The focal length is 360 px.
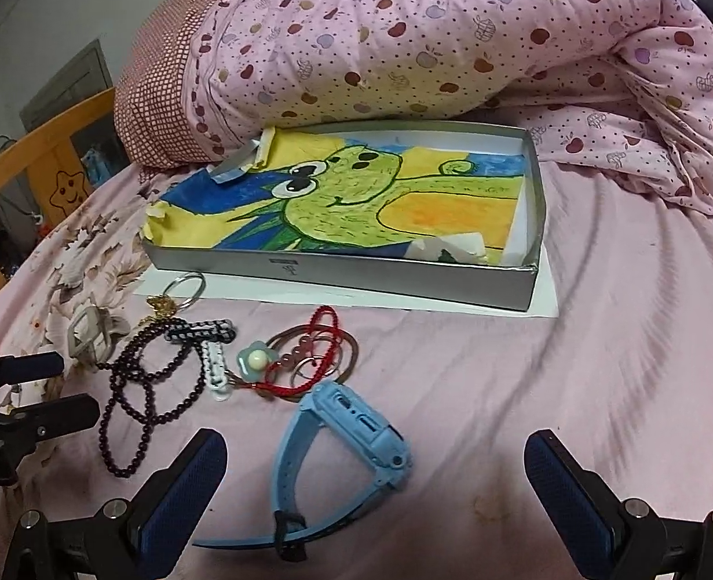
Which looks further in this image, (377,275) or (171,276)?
(171,276)

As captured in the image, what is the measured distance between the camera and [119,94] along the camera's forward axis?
0.469 metres

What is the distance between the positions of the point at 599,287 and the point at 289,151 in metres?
0.388

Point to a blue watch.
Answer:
(342, 449)

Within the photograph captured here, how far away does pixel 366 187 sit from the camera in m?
0.345

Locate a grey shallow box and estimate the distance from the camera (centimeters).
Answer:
[359,275], 22.7 centimeters

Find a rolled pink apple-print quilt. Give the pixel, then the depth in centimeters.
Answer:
[440, 43], 27.2 centimeters

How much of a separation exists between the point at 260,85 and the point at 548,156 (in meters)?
0.335

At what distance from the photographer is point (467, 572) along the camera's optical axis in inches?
4.02

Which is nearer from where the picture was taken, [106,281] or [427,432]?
[427,432]

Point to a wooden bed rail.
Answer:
[35, 159]

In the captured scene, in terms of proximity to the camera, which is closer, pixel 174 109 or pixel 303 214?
pixel 303 214

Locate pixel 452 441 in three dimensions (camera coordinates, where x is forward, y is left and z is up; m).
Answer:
(0.150, -0.044, -0.070)

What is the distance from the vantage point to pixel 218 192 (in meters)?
0.394

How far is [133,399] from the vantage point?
203 millimetres

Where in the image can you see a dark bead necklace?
(146, 391)

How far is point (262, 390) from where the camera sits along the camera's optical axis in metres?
0.187

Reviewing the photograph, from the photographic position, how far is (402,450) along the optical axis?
0.413ft

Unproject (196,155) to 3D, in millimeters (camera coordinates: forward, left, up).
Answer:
(492, 250, 215)

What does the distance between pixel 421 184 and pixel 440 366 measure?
206 millimetres

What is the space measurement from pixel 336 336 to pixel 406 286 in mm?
53

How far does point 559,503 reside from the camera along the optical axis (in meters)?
0.072
